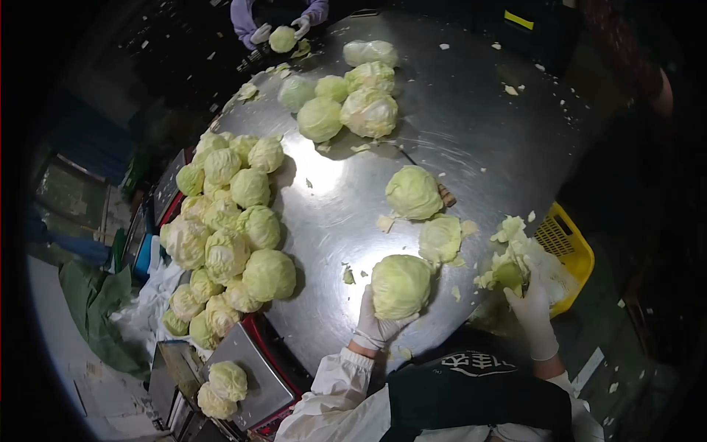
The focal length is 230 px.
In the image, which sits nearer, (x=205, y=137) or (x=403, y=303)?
(x=403, y=303)

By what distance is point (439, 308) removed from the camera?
1.482ft

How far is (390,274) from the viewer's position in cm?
34.3

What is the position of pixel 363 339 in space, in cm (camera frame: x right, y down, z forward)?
(-2.5, 20.8, 38.0)

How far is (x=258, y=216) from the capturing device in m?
0.507

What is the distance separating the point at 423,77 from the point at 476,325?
3.278ft

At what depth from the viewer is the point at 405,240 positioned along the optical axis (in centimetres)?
50.1

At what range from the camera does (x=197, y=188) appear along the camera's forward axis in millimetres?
593

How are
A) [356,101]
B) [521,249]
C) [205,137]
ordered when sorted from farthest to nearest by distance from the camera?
[205,137] → [356,101] → [521,249]

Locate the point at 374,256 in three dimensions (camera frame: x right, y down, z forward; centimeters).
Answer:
(-0.5, 6.9, 51.4)

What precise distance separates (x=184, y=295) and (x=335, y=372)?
0.614 m

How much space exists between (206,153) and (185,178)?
12.2 centimetres

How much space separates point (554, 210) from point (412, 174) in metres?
0.720

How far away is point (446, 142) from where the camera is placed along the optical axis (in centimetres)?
56.3

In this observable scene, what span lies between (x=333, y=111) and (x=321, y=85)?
174 mm

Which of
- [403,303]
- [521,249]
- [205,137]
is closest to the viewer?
[403,303]

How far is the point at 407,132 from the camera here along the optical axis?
1.968 ft

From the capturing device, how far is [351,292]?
507mm

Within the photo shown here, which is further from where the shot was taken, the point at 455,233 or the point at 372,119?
the point at 372,119

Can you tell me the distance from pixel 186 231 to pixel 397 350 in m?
0.580

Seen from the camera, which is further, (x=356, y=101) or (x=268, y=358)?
(x=356, y=101)

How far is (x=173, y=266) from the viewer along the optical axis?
734 millimetres

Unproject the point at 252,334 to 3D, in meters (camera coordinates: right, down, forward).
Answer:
(-0.304, 0.263, 0.447)
